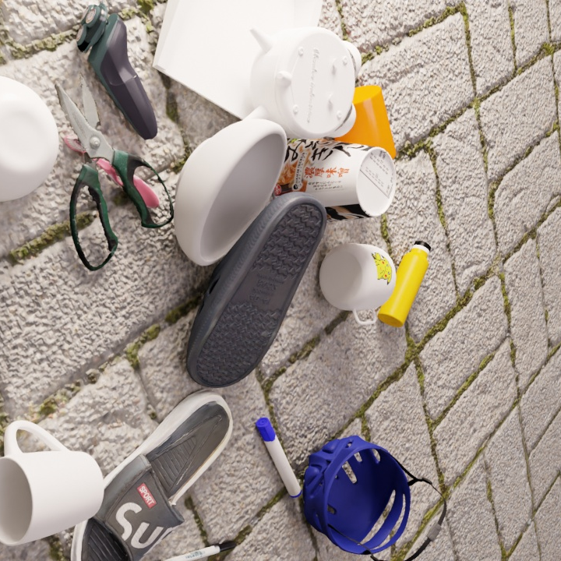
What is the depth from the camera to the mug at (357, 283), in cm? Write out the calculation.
Edges: (319, 279), (396, 279)
Actual span across the line of sight: about 10.8 cm
Span in the image = 396 - 319 = 77 px
Focal length: about 710 px
Depth = focal length * actual span / span in the image = 710 * 10.8 / 77 = 99.6 cm
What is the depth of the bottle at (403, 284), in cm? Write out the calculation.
Edges: (424, 241), (388, 324)
Actual span across the line of sight: about 14.6 cm
Span in the image = sqrt((424 - 388)^2 + (324 - 241)^2) = 90 px
Depth = focal length * actual span / span in the image = 710 * 14.6 / 90 = 115.2 cm
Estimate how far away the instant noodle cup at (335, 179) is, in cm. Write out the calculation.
Edges: (281, 172), (395, 189)
Actual span across the line of sight: about 15.0 cm
Span in the image = sqrt((395 - 281)^2 + (189 - 172)^2) = 115 px
Depth = focal length * actual span / span in the image = 710 * 15.0 / 115 = 92.6 cm
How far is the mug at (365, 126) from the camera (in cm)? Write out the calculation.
Edges: (356, 87), (394, 157)
Actual span across the line of sight: about 11.2 cm
Span in the image = sqrt((394 - 356)^2 + (157 - 87)^2) = 80 px
Depth = focal length * actual span / span in the image = 710 * 11.2 / 80 = 99.4 cm
